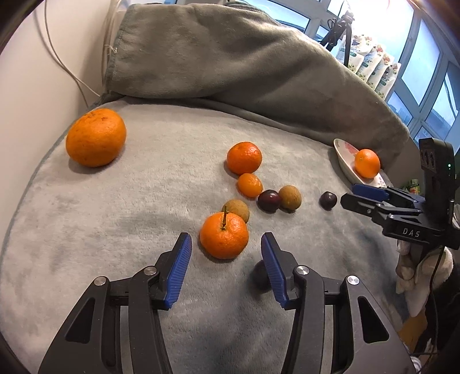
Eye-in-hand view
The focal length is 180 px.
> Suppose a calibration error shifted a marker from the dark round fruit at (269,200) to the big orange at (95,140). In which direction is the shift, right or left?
Left.
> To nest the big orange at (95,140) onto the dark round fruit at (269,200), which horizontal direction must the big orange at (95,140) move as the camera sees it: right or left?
Right.
